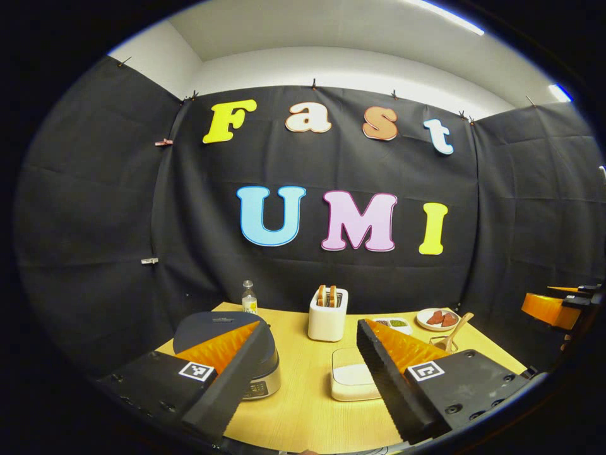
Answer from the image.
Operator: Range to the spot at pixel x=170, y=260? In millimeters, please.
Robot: Around 904 mm.
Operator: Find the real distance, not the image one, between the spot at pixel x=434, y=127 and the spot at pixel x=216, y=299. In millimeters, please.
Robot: That's roughly 1587 mm.
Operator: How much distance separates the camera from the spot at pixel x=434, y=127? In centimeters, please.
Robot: 81.2 cm, roughly.
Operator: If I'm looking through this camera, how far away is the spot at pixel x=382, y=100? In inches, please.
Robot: 35.3 in, roughly.
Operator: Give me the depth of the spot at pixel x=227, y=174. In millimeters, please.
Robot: The camera is 949 mm from the spot at pixel x=227, y=174.
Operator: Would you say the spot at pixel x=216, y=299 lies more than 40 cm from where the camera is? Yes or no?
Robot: yes
